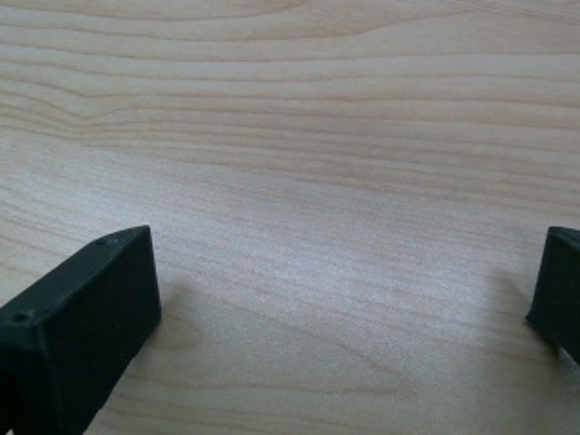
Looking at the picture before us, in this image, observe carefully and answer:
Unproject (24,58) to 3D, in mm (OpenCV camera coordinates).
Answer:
(-93, -56, 143)

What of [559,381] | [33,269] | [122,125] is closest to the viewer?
[559,381]

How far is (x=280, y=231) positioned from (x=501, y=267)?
2.32 inches

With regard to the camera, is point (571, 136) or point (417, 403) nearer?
point (417, 403)

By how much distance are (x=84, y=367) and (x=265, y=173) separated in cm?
6.9

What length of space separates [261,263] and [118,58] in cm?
9.3

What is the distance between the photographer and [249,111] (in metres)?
0.127

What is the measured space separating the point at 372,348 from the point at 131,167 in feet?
0.279

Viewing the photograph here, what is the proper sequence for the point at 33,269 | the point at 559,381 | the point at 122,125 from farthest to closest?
the point at 122,125
the point at 33,269
the point at 559,381

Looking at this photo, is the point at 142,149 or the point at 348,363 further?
the point at 142,149

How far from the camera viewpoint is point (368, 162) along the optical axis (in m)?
0.116

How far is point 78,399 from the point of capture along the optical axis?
63mm

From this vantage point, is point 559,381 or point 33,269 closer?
point 559,381

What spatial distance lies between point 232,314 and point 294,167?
45 millimetres

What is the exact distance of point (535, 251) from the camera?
0.330 ft

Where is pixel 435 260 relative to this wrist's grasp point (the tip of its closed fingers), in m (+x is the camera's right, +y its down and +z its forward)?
(0.023, 0.005, -0.011)

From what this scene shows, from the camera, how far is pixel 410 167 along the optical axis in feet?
0.375

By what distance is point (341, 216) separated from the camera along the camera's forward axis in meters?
0.108

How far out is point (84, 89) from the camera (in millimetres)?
135

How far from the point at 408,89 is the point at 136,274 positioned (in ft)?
0.330

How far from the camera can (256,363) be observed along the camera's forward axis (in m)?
0.092

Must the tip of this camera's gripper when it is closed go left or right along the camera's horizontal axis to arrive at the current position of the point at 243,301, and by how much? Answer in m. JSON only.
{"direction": "left", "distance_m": 0.027}

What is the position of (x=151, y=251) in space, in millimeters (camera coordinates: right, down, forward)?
(-28, 7, 83)

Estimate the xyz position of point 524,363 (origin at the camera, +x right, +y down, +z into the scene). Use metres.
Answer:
(0.055, 0.034, 0.089)

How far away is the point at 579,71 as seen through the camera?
0.129 metres

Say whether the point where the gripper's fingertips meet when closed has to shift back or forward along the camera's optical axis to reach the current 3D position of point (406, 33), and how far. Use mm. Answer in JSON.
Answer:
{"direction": "forward", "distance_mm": 29}

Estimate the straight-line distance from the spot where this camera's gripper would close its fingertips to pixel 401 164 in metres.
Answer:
0.029
